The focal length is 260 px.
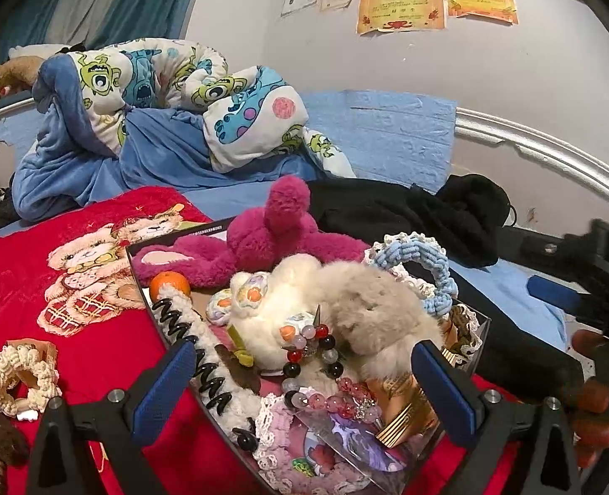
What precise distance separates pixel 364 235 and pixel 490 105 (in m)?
0.649

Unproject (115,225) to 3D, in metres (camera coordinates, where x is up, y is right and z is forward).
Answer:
(0.048, -0.345, 0.376)

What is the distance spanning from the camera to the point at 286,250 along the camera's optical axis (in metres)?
0.218

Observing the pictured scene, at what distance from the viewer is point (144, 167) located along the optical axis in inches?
25.09

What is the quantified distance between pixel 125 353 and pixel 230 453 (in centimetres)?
12.1

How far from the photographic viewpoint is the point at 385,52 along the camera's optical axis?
701 millimetres

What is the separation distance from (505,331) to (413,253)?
18.8 centimetres

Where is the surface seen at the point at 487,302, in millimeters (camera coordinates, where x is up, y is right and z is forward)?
(-64, 229, 255)

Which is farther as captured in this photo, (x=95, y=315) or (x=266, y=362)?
(x=95, y=315)

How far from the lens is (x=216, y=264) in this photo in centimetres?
22.5

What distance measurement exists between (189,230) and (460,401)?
31.3cm

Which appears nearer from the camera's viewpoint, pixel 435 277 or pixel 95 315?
pixel 435 277

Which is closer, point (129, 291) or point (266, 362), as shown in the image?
point (266, 362)

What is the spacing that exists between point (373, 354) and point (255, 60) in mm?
1560

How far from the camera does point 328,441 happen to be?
8.6 centimetres

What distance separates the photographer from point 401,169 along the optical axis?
2.571ft

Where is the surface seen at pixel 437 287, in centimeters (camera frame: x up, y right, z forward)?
(-2.6, 9.2, 15.8)

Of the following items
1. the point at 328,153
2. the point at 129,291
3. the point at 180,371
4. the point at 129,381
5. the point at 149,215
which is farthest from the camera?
the point at 328,153

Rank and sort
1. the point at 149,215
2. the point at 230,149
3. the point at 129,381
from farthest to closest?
the point at 230,149, the point at 149,215, the point at 129,381

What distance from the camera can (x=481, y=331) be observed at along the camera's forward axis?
6.82 inches

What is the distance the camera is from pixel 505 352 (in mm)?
186

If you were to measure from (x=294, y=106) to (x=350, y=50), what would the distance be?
15.46 inches

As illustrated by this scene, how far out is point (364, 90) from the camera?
80.7 cm
